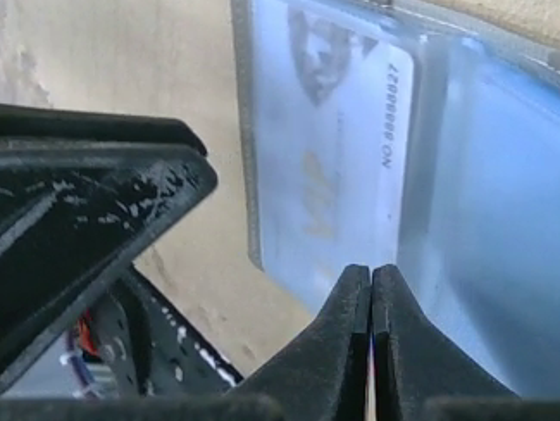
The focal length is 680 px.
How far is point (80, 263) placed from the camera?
0.167 metres

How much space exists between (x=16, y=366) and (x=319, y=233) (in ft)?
0.261

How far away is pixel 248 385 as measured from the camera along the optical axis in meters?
0.083

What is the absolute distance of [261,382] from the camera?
86mm

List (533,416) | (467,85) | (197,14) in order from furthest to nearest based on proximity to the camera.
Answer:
(197,14) → (467,85) → (533,416)

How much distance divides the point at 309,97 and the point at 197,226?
4.90 inches

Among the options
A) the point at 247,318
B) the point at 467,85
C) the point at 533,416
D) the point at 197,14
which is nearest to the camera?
the point at 533,416

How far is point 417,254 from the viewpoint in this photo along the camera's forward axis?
156 mm

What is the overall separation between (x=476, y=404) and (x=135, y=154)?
0.136 m

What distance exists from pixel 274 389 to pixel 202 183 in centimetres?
9.3

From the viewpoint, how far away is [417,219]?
15.1 centimetres

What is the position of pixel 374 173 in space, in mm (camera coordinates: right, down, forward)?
(22, -9, 157)

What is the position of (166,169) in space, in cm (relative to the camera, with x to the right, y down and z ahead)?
(-2.6, -1.0, 16.5)

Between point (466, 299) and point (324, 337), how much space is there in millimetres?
53

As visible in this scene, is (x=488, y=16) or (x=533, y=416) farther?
(x=488, y=16)

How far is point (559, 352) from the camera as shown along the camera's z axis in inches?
4.58

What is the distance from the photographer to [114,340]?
389 mm

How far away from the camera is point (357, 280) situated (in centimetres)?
13.1

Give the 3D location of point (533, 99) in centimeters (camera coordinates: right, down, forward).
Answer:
(4.2, -1.9, 10.9)

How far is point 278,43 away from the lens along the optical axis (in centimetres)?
17.2

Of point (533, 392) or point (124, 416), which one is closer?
point (124, 416)

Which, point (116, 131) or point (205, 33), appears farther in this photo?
point (205, 33)

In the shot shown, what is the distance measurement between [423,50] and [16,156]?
89 mm
